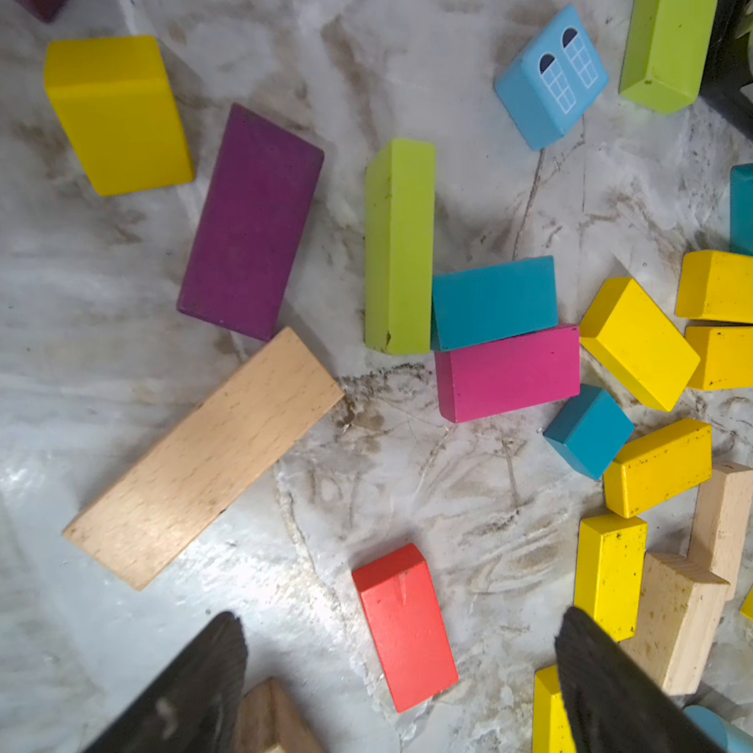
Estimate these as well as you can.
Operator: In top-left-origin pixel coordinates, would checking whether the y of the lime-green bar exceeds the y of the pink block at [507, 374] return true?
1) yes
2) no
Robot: 2
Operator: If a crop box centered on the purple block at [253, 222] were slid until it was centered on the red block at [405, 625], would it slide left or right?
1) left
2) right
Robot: 2
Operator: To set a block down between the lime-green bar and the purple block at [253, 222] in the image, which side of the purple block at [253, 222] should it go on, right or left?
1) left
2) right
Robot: 2
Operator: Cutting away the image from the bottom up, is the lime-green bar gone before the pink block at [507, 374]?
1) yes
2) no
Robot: 2
